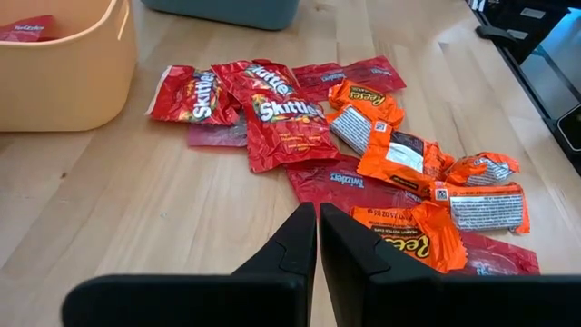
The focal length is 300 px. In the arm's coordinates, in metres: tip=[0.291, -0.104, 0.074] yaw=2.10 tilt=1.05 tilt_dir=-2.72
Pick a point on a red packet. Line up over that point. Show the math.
Red packet: at (24, 30)
Going straight down, the gripper lands at: (286, 288)
Gap right in the picture ≈ -0.224 m
Gap up in the picture ≈ 0.184 m
Picture right, in the arm's axes = (cos(yaw), sin(yaw)) = (cos(2.10), sin(2.10)) = (-0.505, 0.863)
Picture up, in the arm's axes = (-sin(yaw), cos(yaw)) = (-0.863, -0.505)
Move = gap right × picture right + gap up × picture up = -0.224 × (-0.505, 0.863) + 0.184 × (-0.863, -0.505) = (-0.046, -0.286) m
Target = tip + move = (0.291, -0.104) + (-0.046, -0.286) = (0.245, -0.390) m
Length of the move = √((-0.046)² + (-0.286)²) = 0.290 m
Lined up to begin with (within 0.02 m)? 0.290 ≥ 0.02, so no
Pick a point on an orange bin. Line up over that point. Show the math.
Orange bin: at (65, 75)
Going straight down, the gripper lands at: (286, 288)
Gap right in the picture ≈ -0.141 m
Gap up in the picture ≈ 0.095 m
Picture right, in the arm's axes = (cos(yaw), sin(yaw)) = (cos(2.10), sin(2.10)) = (-0.505, 0.863)
Picture up, in the arm's axes = (-sin(yaw), cos(yaw)) = (-0.863, -0.505)
Move = gap right × picture right + gap up × picture up = -0.141 × (-0.505, 0.863) + 0.095 × (-0.863, -0.505) = (-0.011, -0.170) m
Target = tip + move = (0.291, -0.104) + (-0.011, -0.170) = (0.280, -0.274) m
Length of the move = √((-0.011)² + (-0.170)²) = 0.170 m
Lined up to begin with (within 0.02 m)? 0.170 ≥ 0.02, so no
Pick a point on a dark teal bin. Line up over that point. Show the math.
Dark teal bin: at (260, 14)
Going straight down, the gripper lands at: (286, 288)
Gap right in the picture ≈ -0.037 m
Gap up in the picture ≈ 0.285 m
Picture right, in the arm's axes = (cos(yaw), sin(yaw)) = (cos(2.10), sin(2.10)) = (-0.505, 0.863)
Picture up, in the arm's axes = (-sin(yaw), cos(yaw)) = (-0.863, -0.505)
Move = gap right × picture right + gap up × picture up = -0.037 × (-0.505, 0.863) + 0.285 × (-0.863, -0.505) = (-0.227, -0.176) m
Target = tip + move = (0.291, -0.104) + (-0.227, -0.176) = (0.064, -0.280) m
Length of the move = √((-0.227)² + (-0.176)²) = 0.287 m
Lined up to begin with (within 0.02 m)? 0.287 ≥ 0.02, so no
